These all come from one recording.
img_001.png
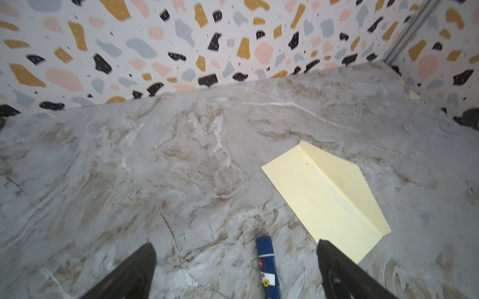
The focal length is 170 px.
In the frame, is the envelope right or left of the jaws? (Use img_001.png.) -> right
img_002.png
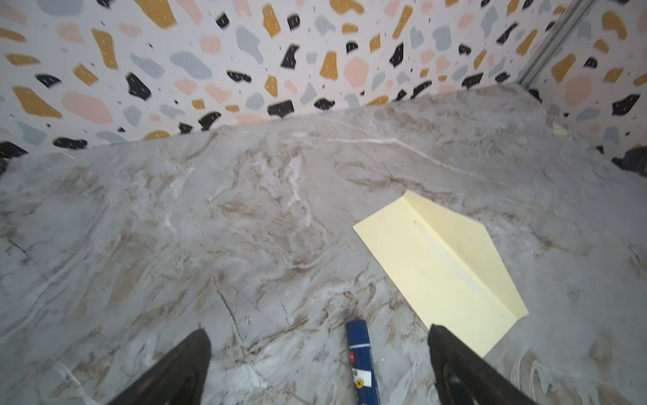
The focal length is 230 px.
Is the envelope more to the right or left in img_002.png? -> right
